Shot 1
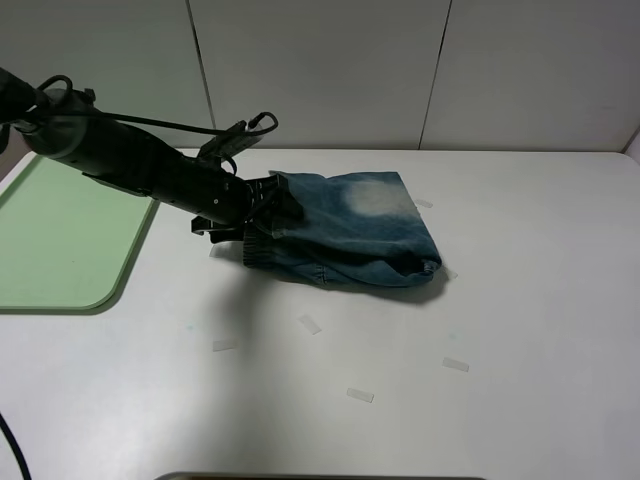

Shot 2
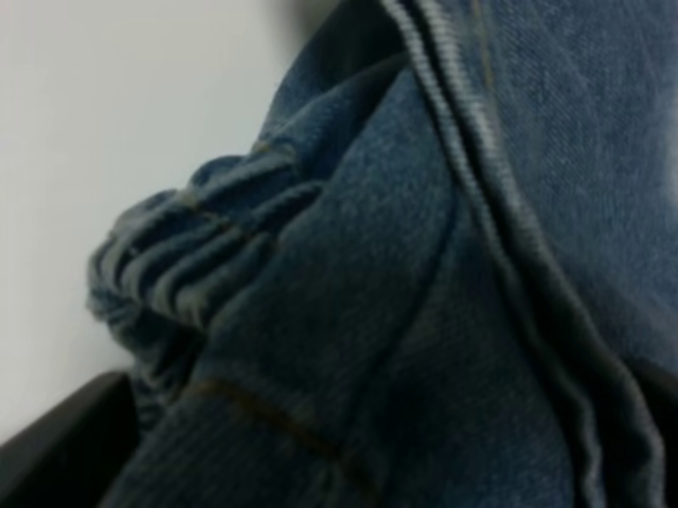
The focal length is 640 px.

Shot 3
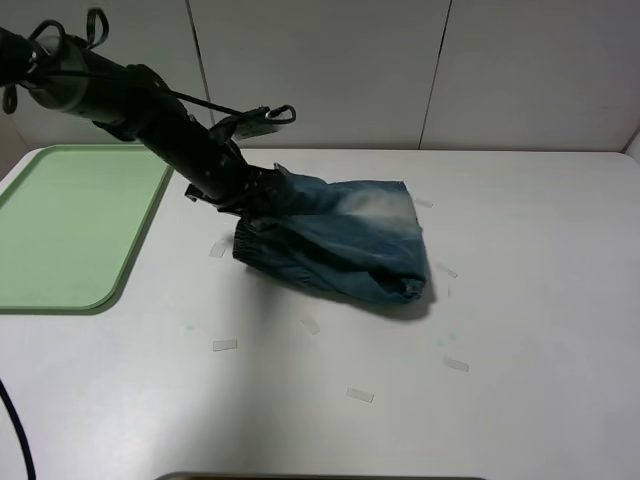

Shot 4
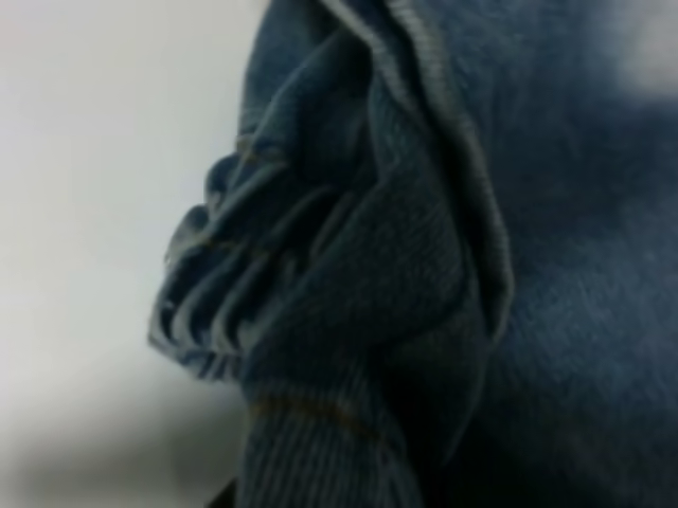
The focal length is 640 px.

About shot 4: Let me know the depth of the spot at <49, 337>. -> Approximately 6.0 in.
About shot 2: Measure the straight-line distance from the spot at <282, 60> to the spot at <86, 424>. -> The distance is about 3.3 in.
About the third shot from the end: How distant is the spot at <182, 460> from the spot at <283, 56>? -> My estimate is 3.7 in.
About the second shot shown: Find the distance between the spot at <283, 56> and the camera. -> I'd say 5.5 in.
